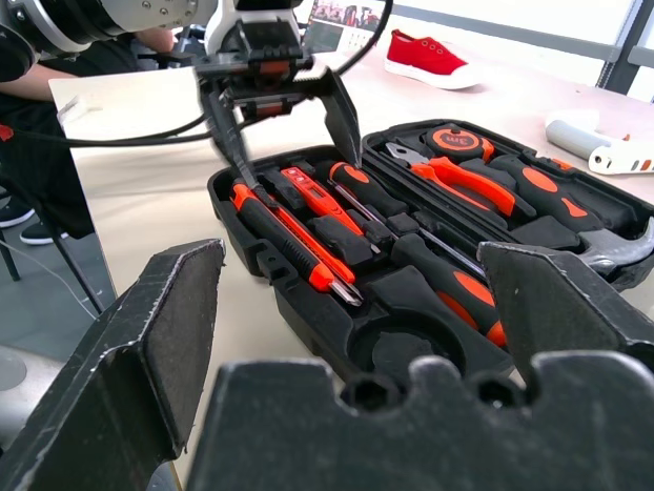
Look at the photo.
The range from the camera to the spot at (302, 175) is 34.0 cm.
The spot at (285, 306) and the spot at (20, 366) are 27.7 cm apart.
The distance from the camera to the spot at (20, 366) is 35.1 cm.
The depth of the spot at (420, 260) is 25.9 cm.
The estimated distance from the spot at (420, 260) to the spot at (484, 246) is 15.9 cm.
